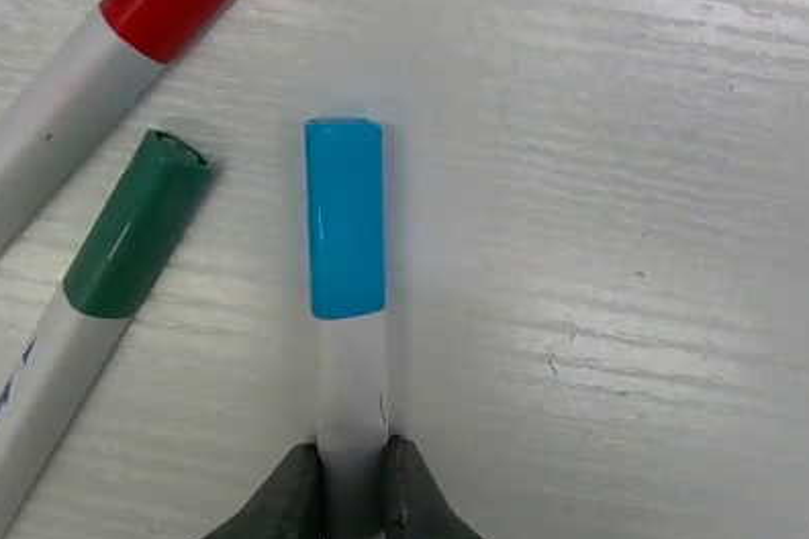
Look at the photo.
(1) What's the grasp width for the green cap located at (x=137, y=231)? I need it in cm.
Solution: Around 1.2cm across.
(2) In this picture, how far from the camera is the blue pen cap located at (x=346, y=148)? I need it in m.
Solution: Approximately 0.122m.
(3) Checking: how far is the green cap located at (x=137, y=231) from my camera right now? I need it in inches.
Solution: Roughly 5.0in.
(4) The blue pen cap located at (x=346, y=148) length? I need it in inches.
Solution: I'd put the blue pen cap located at (x=346, y=148) at 1.2in.
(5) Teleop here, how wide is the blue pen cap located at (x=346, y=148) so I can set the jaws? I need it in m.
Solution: It's about 0.011m across.
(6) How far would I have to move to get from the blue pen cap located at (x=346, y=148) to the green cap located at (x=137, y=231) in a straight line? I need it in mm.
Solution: About 35mm.
